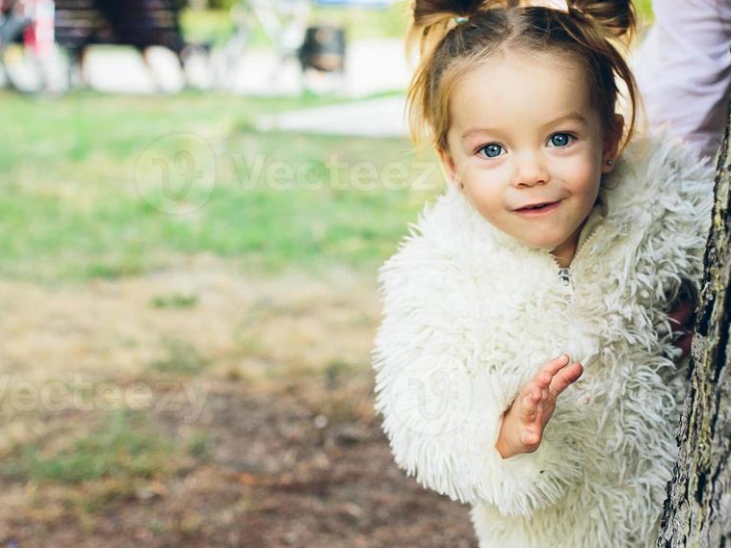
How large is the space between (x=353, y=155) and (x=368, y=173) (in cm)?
53

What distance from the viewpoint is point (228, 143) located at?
813cm

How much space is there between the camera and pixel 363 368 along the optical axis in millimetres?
4159

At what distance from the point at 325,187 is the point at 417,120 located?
4.91m

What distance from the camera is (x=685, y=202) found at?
178 cm

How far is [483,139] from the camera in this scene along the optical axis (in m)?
1.75

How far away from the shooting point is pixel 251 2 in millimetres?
11986

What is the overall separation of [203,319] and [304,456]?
4.24 feet

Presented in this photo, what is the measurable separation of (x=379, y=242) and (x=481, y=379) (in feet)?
13.3

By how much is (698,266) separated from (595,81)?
0.35m

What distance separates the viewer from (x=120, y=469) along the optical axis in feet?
11.1

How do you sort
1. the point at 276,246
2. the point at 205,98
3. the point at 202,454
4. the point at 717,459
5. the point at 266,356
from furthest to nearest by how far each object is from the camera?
1. the point at 205,98
2. the point at 276,246
3. the point at 266,356
4. the point at 202,454
5. the point at 717,459

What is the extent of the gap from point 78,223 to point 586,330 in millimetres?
4740

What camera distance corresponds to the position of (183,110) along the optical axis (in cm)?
986

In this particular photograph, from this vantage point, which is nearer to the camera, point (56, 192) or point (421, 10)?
point (421, 10)

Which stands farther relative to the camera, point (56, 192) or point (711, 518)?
point (56, 192)

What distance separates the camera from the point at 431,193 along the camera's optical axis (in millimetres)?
6665

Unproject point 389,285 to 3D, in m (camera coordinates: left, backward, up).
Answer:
(-0.04, -1.90, -0.02)

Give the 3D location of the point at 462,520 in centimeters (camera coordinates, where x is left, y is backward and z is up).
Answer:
(-28, -315, -70)

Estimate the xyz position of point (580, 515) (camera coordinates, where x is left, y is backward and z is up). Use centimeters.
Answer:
(-36, -184, -41)

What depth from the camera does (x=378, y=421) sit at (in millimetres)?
3734

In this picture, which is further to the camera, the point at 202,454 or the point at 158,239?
the point at 158,239

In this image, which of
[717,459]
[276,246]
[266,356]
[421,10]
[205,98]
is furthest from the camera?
[205,98]
